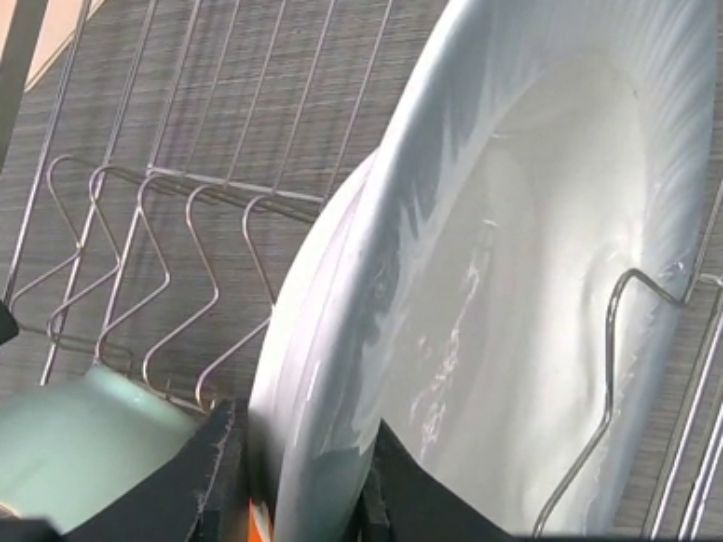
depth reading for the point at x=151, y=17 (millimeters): 426
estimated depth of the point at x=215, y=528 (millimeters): 78
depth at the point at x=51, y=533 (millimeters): 37
